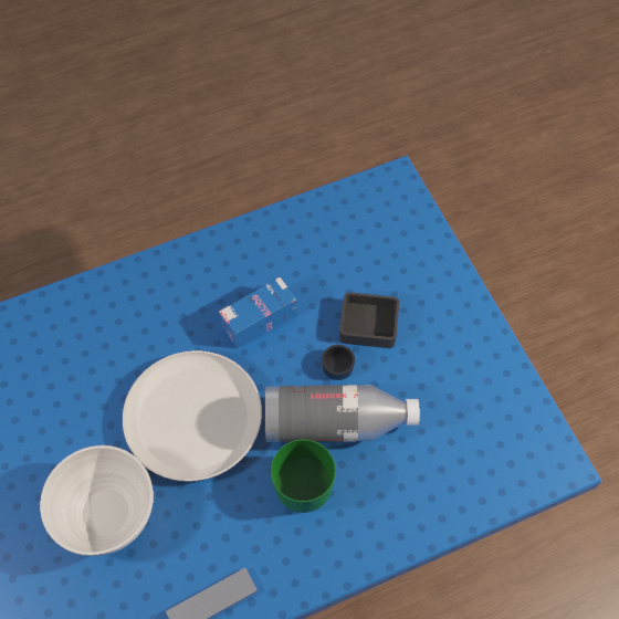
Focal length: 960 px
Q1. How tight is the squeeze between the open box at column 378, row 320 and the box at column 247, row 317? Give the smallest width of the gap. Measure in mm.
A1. 56 millimetres

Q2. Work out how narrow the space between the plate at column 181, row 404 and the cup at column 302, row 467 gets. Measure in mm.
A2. 38 millimetres

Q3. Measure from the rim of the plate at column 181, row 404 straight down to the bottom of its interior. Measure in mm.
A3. 15 millimetres

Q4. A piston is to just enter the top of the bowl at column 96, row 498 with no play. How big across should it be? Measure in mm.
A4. 114 millimetres

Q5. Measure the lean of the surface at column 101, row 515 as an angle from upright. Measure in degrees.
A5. 90°

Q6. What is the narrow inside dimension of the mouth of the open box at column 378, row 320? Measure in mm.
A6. 52 millimetres

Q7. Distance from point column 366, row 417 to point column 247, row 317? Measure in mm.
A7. 193 millimetres

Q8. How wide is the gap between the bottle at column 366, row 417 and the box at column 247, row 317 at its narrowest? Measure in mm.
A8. 77 millimetres

